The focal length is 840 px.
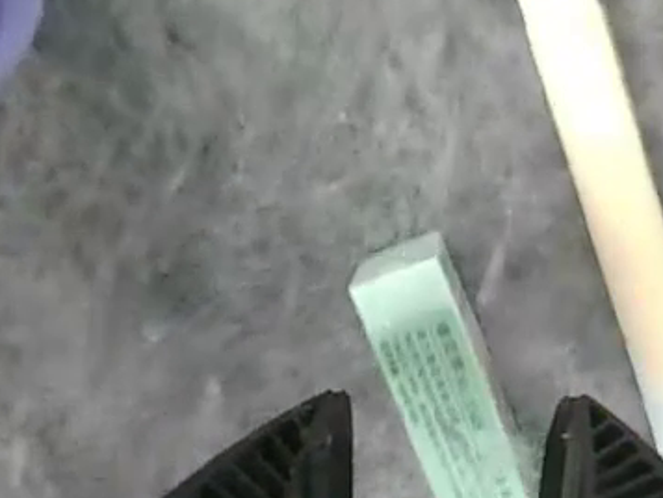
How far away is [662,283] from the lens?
13.7 centimetres

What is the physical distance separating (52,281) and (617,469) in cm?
10.2

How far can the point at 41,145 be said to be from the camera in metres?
0.149

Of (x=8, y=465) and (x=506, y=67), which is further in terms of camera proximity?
(x=8, y=465)

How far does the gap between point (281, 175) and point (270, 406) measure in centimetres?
4.4

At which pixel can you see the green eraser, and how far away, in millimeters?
(452,398), 137 millimeters

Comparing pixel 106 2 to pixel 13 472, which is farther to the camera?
pixel 13 472

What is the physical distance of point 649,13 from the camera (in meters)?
0.137

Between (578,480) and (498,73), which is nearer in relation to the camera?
(578,480)

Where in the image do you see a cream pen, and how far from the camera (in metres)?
[626,236], 0.137 metres

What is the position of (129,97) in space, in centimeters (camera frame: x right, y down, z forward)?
(-3.3, -2.5, 14.6)

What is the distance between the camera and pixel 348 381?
156 mm

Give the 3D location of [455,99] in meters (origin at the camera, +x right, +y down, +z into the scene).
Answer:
(0.021, -0.025, 0.142)

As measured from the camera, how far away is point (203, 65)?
0.144 meters

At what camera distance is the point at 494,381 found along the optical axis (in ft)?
0.480

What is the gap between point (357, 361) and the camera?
0.508 feet

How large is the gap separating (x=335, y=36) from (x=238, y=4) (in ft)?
0.053

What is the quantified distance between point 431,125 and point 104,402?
3.11 inches

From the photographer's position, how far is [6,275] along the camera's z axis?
15.5 centimetres
